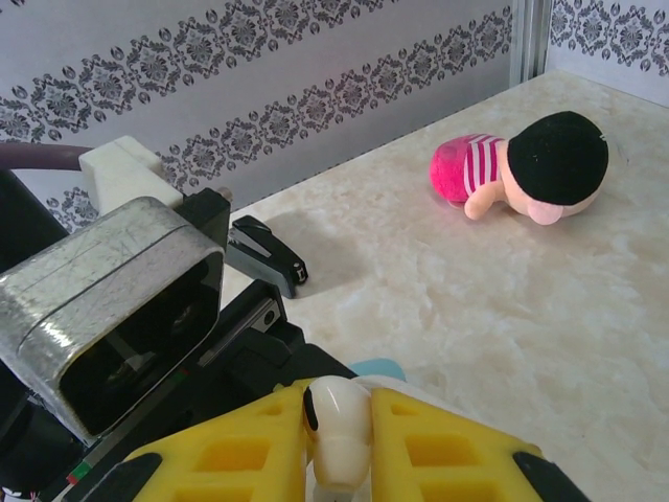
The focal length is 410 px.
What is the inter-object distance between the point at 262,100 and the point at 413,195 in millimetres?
251

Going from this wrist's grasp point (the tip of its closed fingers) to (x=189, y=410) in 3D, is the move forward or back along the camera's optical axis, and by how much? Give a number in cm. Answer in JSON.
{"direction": "forward", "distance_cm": 2.9}

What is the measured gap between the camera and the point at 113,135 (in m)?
0.532

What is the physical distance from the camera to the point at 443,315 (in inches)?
15.34

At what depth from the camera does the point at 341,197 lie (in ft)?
1.843

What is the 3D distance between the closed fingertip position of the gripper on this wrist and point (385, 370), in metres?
0.254

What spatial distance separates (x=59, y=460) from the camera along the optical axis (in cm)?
34.9

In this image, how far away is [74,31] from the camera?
1.492 ft

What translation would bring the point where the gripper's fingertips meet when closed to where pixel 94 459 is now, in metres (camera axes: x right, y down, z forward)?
(-0.067, 0.021, 0.019)

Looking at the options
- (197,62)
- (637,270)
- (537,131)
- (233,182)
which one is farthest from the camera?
(233,182)

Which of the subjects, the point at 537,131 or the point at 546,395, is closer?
the point at 546,395

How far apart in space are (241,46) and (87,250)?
0.524 meters

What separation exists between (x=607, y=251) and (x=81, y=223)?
2.149 ft

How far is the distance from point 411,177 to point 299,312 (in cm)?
24.4

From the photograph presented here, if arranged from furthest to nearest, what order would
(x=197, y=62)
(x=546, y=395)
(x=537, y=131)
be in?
(x=197, y=62) > (x=537, y=131) > (x=546, y=395)

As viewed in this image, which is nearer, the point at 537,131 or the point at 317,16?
the point at 537,131

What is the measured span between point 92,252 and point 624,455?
1.120 ft

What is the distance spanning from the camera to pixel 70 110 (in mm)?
498

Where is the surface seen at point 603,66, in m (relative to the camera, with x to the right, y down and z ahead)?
(0.379, -0.266, 0.573)

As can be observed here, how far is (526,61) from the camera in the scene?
26.17 inches

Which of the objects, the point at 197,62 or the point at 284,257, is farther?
the point at 197,62

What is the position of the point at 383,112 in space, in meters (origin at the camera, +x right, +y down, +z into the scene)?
(0.077, -0.228, 0.654)

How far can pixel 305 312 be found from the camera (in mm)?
436

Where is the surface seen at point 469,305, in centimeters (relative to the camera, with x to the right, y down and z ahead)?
(12.8, 4.8, 39.0)

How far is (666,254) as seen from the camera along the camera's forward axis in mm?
373

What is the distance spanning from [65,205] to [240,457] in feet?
2.008

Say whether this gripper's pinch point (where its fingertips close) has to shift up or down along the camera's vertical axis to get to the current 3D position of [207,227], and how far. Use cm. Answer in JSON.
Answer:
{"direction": "up", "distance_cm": 4.3}
